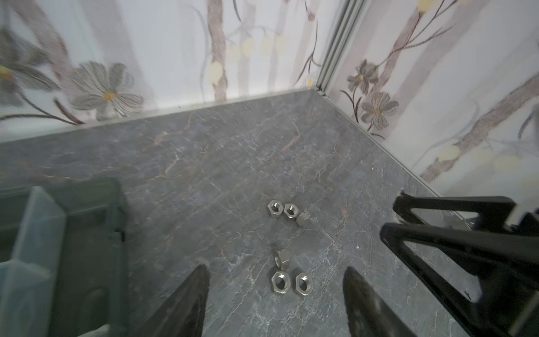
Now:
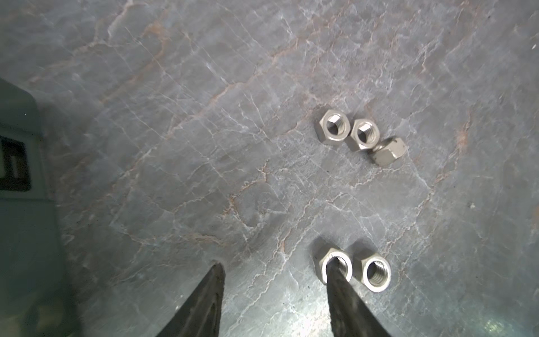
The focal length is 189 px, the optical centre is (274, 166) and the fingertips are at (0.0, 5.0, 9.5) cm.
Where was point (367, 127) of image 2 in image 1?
[292, 207]
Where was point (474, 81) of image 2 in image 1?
[346, 184]
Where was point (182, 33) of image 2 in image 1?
[200, 170]
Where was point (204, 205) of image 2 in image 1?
[207, 252]
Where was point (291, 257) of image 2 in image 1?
[256, 281]
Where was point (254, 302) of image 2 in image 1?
[235, 310]
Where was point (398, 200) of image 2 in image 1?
[315, 245]
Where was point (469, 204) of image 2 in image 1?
[355, 246]
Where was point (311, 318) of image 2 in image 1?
[270, 320]
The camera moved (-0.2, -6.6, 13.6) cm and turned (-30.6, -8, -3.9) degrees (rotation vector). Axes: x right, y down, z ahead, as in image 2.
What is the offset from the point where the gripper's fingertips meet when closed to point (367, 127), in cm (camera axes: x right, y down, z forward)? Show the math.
In image 1: (292, 207)
Lens distortion: small
With the camera's turn undone = (292, 207) rotated by (30.6, 8, 3.9) degrees = (321, 105)
Parallax in x = 321 - 367 = -46 px
Pixels from centre = 321 - 274 = 47 px
Depth = (focal length × move right - pixels from centre × move ahead) / parallax = (189 × (-0.2) - 47 × 13.6) / (-46) = (-37.8 - 639.2) / (-46) = -677 / (-46) = 14.7 cm
Right of the camera ≈ 7.3 cm
Down from the camera ≈ -2.8 cm
From the fingertips = (right, down, depth) - fingertips = (7.3, -2.8, 14.7) - (0.0, 5.0, 9.5) = (7.3, -7.8, 5.2) cm
Would closing now pinch that exact spot? no
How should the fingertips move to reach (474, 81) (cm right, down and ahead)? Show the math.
In image 1: (346, 184)
Lens distortion: small
With the camera's turn undone = (346, 184) rotated by (30.6, 8, 3.9) degrees = (390, 82)
Parallax in x = 390 - 474 = -84 px
Pixels from centre = 390 - 274 = 116 px
Depth = (focal length × move right - pixels from centre × move ahead) / parallax = (189 × (-0.2) - 116 × 13.6) / (-84) = (-37.8 - 1577.6) / (-84) = -1615.4 / (-84) = 19.2 cm
Right of the camera ≈ 20.5 cm
Down from the camera ≈ -8.2 cm
From the fingertips = (right, down, depth) - fingertips = (20.5, -8.2, 19.2) - (0.0, 5.0, 9.5) = (20.5, -13.2, 9.7) cm
Would closing now pinch that exact spot? no
